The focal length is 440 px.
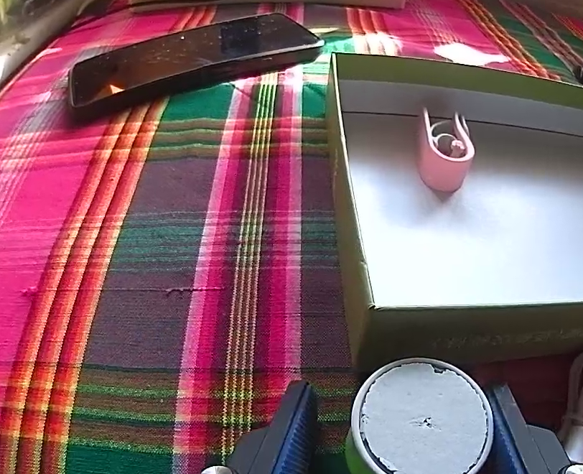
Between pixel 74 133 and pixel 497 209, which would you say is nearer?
pixel 497 209

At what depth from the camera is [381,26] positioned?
32.3cm

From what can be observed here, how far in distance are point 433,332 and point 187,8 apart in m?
0.36

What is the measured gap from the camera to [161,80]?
236 mm

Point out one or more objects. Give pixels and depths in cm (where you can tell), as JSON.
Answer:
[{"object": "pink clip", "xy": [448, 150]}, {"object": "green-and-white box", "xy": [540, 326], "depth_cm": 11.2}, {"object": "phone", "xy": [195, 60], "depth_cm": 25.0}]

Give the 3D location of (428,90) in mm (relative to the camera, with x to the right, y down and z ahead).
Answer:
(67, -77, 212)

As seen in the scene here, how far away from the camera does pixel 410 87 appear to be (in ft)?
0.69

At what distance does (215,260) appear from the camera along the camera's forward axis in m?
0.16

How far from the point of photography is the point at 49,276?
16.0cm

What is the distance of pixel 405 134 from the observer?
21.3 cm

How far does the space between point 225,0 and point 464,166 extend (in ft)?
0.95

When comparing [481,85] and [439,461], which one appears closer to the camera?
[439,461]

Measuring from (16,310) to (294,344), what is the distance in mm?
112

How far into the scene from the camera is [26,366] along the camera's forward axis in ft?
0.44

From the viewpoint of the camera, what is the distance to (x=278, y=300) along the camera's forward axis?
0.495 ft

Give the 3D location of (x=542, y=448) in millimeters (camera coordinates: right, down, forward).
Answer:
(51, 44, 73)

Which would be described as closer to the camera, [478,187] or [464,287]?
[464,287]

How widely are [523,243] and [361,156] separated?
0.08 meters
